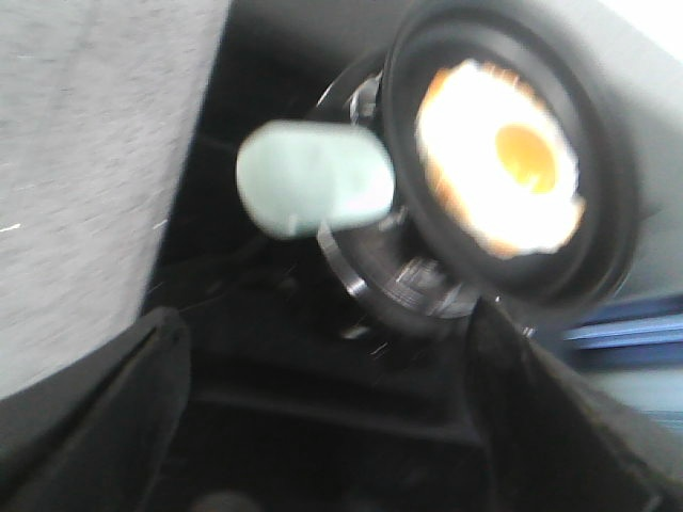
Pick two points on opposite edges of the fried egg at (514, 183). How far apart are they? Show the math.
Real size ≈ 11.1 cm
Opposite edges: (433, 78), (563, 245)
Size in pixels = √((563 - 433)² + (245 - 78)²) = 212 px
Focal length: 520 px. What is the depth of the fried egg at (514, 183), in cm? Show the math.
Distance from the camera = focal length × real size / size in pixels = 520 × 11.1 / 212 = 27.2 cm
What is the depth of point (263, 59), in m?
0.302
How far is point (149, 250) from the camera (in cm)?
24.6
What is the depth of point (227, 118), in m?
0.281
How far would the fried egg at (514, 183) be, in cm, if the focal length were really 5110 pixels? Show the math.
Distance from the camera = focal length × real size / size in pixels = 5110 × 11.1 / 212 = 267.6 cm
